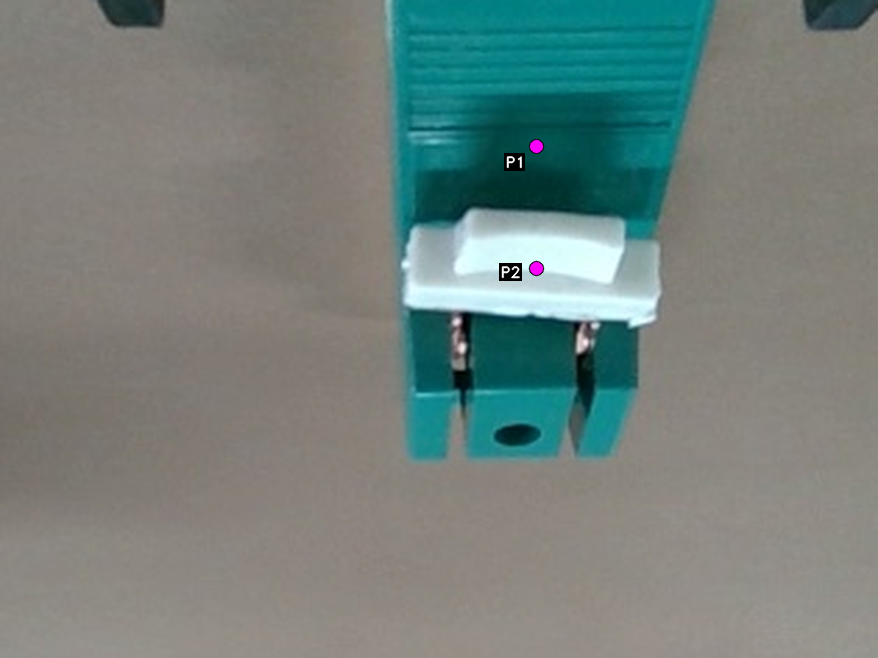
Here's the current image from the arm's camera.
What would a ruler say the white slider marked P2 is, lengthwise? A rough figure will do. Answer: Somewhere around 4 centimetres.
